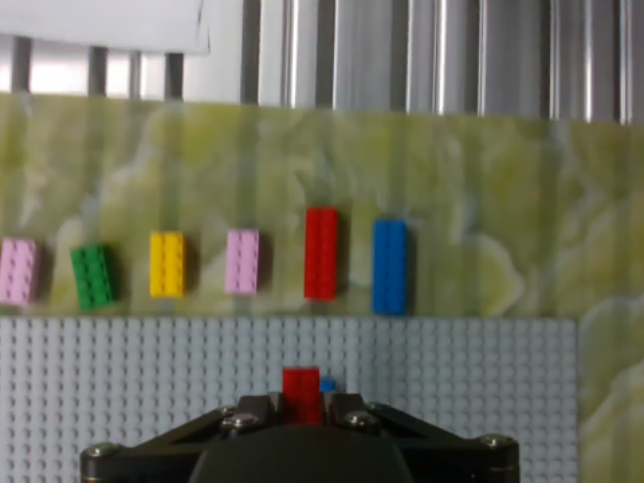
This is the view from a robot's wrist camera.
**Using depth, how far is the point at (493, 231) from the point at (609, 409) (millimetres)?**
108

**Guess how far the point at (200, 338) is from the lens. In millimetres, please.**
302

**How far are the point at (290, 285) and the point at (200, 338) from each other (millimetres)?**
52

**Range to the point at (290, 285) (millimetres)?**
308

